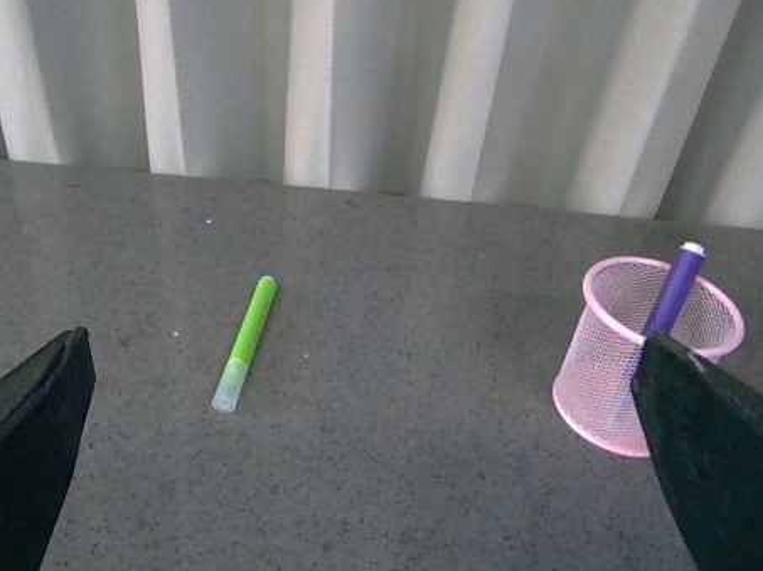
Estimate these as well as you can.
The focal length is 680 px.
claw tip to the green marker at (226, 393) distance: 357 mm
